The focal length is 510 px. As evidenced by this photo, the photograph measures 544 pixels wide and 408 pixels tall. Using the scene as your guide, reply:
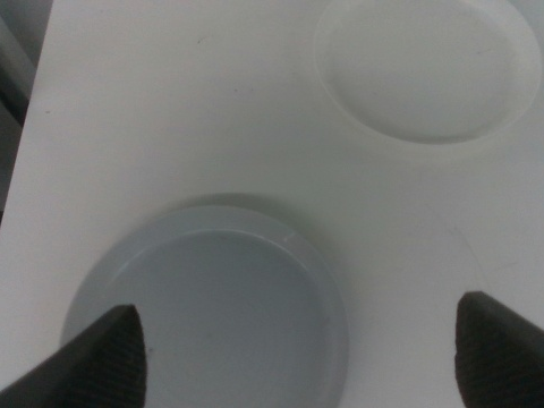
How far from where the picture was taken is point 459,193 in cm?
38.6

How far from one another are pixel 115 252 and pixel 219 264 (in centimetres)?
7.4

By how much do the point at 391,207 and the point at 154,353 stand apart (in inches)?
7.77

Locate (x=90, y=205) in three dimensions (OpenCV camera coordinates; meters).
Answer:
(-0.139, 0.001, 0.399)

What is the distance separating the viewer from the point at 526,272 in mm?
356

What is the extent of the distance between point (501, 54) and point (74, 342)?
44.8 cm

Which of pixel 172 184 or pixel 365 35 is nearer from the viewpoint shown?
pixel 172 184

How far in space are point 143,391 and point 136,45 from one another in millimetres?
407

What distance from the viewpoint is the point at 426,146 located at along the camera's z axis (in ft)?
1.329

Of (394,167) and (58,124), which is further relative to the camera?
(58,124)

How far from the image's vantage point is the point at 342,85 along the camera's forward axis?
1.434 feet

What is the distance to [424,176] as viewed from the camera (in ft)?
1.293

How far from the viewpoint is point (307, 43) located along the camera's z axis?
0.461 metres

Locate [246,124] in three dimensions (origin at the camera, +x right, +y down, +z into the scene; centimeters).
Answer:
(-2.1, -6.6, 42.5)

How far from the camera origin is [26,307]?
1.203 ft

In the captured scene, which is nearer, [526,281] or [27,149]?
[526,281]

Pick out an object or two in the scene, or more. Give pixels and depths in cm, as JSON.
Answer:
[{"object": "white bowl", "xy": [431, 68], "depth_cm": 44.0}, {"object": "grey bowl", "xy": [213, 306], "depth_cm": 35.6}]

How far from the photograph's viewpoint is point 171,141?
1.382 ft
